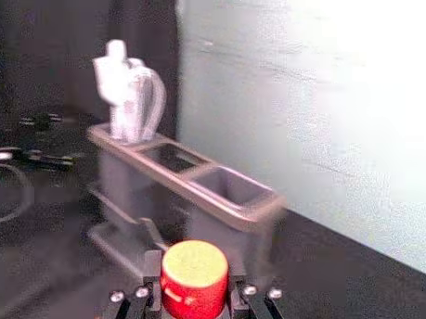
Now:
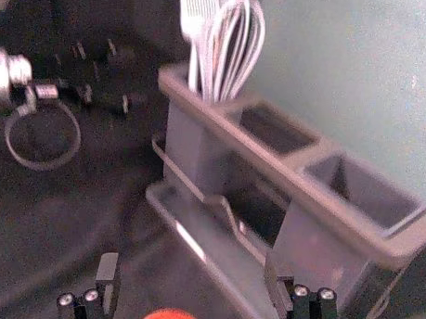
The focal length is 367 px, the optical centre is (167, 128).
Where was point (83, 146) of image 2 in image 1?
[33, 200]
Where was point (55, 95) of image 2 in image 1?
[8, 159]
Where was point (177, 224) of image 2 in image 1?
[118, 254]
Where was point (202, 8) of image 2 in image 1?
[118, 80]
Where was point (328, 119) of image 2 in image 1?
[252, 167]
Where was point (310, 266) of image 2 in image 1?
hidden
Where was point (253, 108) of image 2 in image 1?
[160, 146]
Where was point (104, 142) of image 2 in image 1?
[52, 199]
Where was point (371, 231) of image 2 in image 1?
[231, 207]
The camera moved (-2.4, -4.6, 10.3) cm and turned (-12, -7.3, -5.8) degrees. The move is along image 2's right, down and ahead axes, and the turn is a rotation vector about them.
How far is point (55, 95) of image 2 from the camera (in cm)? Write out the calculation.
In image 1: (8, 159)
Lens distortion: small
Corrected for the turn = (8, 159) rotated by (12, 7.3, 5.8) degrees = (62, 69)
Disparity in y = 69 − 95 = -26 px
Pixels from centre = 69 − 128 = -59 px
Depth = (focal length × move down − pixels from centre × move ahead) ÷ disparity = (367 × (-4.6) − (-59) × 10.3) ÷ (-26) = (-1688.2 − (-607.7)) ÷ (-26) = -1080.5 ÷ (-26) = 41.6 cm
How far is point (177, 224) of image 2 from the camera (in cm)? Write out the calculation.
In image 1: (118, 254)
Lens distortion: small
Corrected for the turn = (118, 254) rotated by (12, 7.3, 5.8) degrees = (158, 169)
Disparity in y = 169 − 224 = -55 px
Pixels from centre = 169 − 128 = 41 px
Depth = (focal length × move down − pixels from centre × move ahead) ÷ disparity = (367 × (-4.6) − 41 × 10.3) ÷ (-55) = (-1688.2 − 422.3) ÷ (-55) = -2110.5 ÷ (-55) = 38.4 cm
